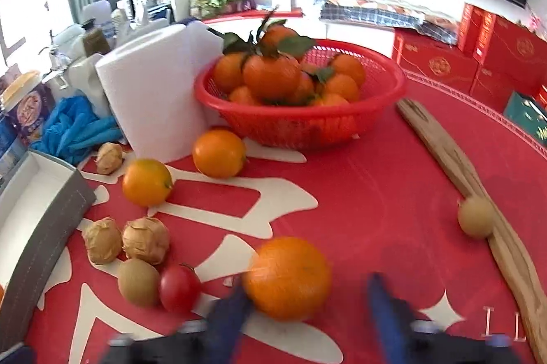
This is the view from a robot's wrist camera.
After a left-right flip of the image, is the paper roll to the right or left of the orange at pixel [288, 279]?
A) left B) right
B)
Rotating the image by a full turn, which half holds the paper roll, left or right?
A) right B) left
B)
If the picture were rotated 90 degrees to the left, would the orange at pixel [288, 279] sit below or above the cherry tomato at pixel [179, 288]?
A) below B) above
B)
If rows were numbered upward starting from the bottom edge, which of the paper roll or the orange at pixel [288, 279] would be in a higher-numbered row?
A) the paper roll B) the orange
A)
If the items were listed from top to bottom as they appear in the image, would the cherry tomato at pixel [179, 288] come before the paper roll?
A) no B) yes
A)
